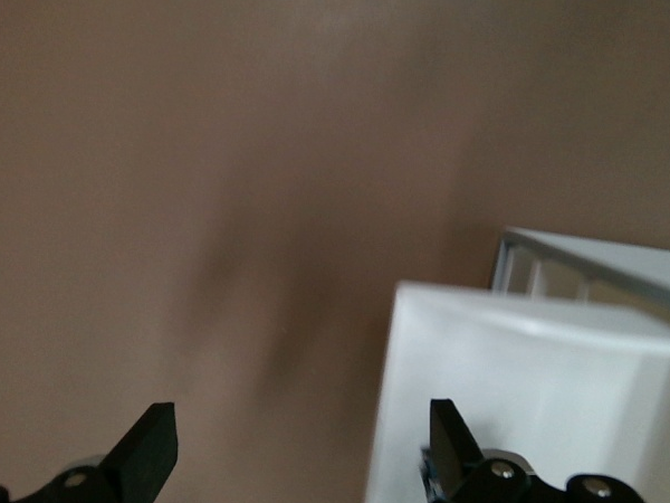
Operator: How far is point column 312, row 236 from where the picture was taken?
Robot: It's 17.9 in away.
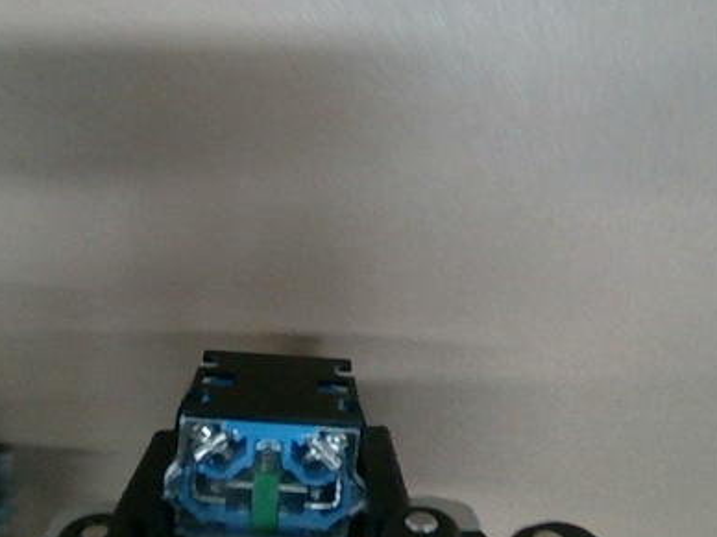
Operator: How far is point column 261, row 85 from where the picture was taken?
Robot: It's 6.1 in away.
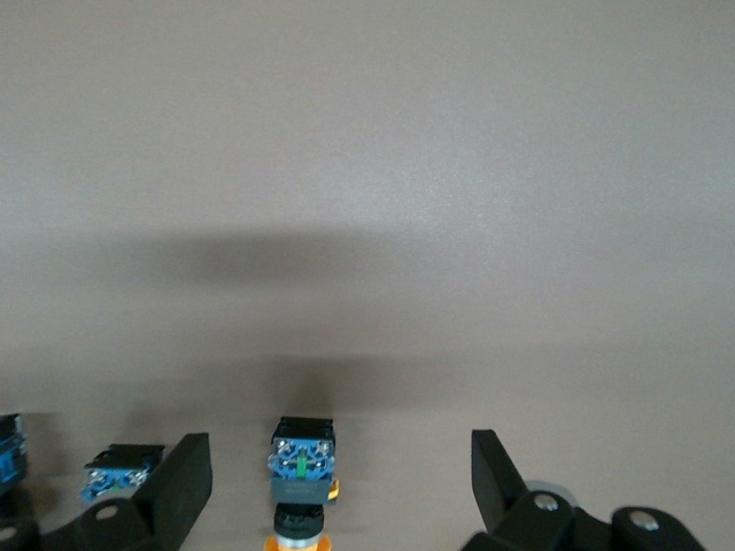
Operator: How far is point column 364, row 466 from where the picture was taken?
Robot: It's 10.9 in away.
